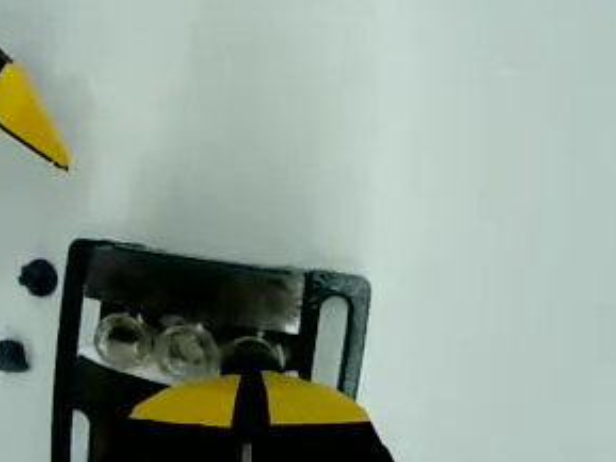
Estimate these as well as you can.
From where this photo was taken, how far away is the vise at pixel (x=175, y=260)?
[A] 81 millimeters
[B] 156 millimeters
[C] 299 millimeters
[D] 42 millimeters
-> [B] 156 millimeters
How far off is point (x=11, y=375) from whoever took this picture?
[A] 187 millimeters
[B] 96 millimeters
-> [A] 187 millimeters
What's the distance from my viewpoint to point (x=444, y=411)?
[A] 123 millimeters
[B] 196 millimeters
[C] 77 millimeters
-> [B] 196 millimeters
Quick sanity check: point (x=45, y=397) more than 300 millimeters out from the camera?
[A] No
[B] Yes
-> [A] No
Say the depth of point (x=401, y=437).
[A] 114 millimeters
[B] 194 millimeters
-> [B] 194 millimeters
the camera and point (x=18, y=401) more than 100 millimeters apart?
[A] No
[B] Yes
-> [B] Yes
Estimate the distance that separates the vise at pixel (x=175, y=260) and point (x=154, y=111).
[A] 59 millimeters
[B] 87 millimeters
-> [B] 87 millimeters
